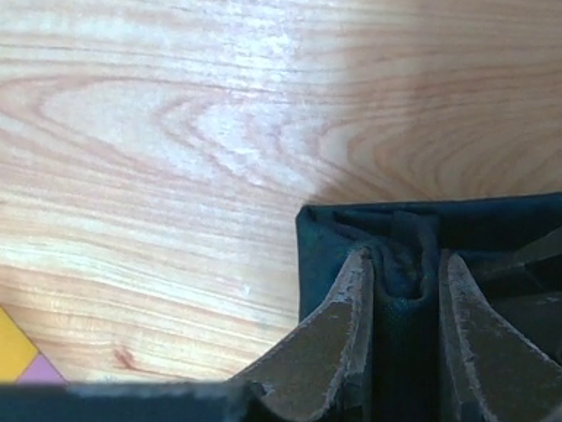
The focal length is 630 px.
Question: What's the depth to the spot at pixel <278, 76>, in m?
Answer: Roughly 0.169 metres

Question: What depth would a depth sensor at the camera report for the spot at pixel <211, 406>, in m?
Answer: Roughly 0.036 metres

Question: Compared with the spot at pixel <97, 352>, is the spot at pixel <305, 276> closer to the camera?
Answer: Yep

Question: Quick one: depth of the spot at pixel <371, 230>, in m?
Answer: Roughly 0.168 metres

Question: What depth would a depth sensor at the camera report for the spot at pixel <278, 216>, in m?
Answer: Roughly 0.185 metres

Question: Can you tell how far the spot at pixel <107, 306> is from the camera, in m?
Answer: Roughly 0.205 metres

